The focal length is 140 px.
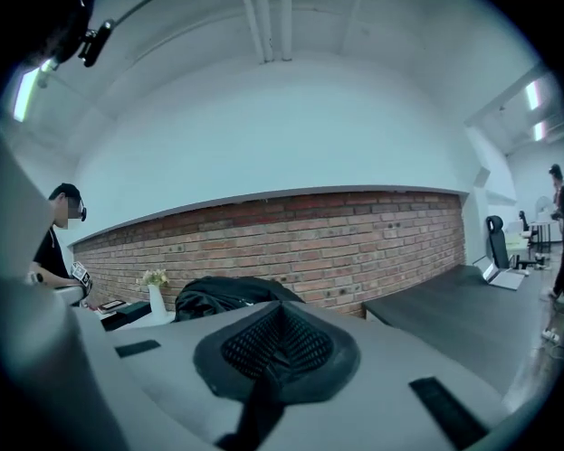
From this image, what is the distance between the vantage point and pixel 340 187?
2.211 feet

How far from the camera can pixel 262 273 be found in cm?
73.7

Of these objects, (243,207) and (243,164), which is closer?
(243,164)

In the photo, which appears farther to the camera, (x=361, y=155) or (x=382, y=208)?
(x=382, y=208)

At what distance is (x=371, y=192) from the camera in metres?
0.759

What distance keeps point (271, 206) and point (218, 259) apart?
44.3 cm

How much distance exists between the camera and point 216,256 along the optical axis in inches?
29.87

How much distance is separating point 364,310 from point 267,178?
0.926 meters

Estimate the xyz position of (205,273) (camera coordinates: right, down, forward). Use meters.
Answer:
(-0.473, 0.291, 0.748)

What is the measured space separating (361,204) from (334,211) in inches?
7.21

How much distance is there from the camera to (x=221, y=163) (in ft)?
2.255

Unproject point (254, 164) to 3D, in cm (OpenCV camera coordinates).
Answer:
(-14.3, -32.4, 68.0)

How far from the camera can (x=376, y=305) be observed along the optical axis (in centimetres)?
60.6

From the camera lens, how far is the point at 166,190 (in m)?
0.680

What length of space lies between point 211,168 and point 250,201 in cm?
28.8

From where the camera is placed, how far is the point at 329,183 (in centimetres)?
65.6

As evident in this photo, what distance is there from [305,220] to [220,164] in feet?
1.854

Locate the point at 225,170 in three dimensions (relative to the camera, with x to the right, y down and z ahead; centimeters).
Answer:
(-30.1, -29.7, 68.1)

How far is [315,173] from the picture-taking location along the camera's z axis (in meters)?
0.664

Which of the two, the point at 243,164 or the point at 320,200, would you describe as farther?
the point at 320,200

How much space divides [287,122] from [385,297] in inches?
47.69
